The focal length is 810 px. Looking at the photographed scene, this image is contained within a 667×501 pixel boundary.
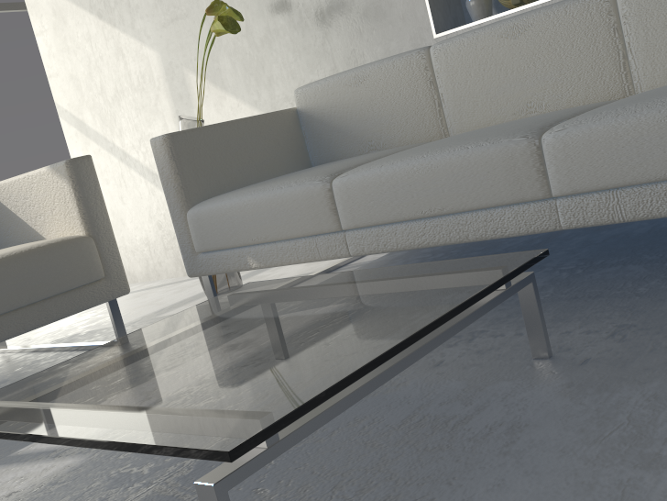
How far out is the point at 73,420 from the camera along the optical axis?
1053 millimetres

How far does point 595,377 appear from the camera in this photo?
1274mm

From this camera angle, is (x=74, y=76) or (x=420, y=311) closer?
(x=420, y=311)

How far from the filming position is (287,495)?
3.70 ft

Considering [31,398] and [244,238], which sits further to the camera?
[244,238]

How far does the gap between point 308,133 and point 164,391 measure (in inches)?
72.4

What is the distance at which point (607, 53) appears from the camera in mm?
2136

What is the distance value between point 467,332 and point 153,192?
7.91 feet

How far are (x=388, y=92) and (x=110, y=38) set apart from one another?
169 cm

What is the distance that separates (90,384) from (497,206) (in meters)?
0.97

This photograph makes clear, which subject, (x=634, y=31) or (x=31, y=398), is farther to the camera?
(x=634, y=31)

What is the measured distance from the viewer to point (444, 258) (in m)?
2.59

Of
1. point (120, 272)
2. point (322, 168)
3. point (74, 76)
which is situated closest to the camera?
point (322, 168)

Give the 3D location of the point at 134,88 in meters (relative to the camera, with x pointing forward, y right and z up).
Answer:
(3.67, -0.91, 0.74)

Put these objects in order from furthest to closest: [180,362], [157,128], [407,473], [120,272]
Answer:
[157,128] → [120,272] → [180,362] → [407,473]

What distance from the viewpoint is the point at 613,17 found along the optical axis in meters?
2.11

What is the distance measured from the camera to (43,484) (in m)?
1.42

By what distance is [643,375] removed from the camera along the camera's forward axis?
123 centimetres

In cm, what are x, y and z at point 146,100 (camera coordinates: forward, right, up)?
(365, -85, 68)

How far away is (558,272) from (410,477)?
1060mm

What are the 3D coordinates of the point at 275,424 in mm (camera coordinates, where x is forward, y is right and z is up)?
(849, -61, -181)

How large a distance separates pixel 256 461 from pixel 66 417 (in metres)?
0.35

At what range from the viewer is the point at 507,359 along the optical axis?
1.46 meters
